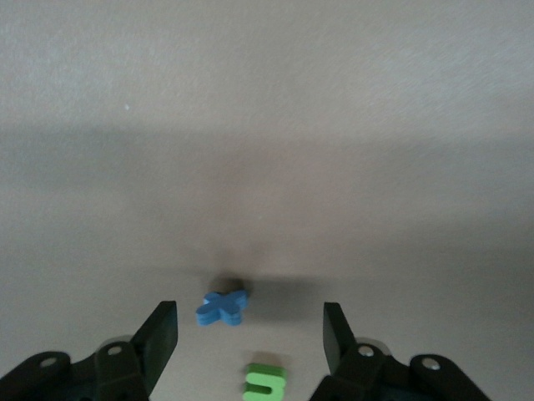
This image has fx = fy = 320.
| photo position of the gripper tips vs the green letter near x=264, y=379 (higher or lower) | higher |
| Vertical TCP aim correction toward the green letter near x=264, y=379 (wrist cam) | down |
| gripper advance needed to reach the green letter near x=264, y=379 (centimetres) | 2.3 |
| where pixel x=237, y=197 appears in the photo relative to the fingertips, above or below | above |
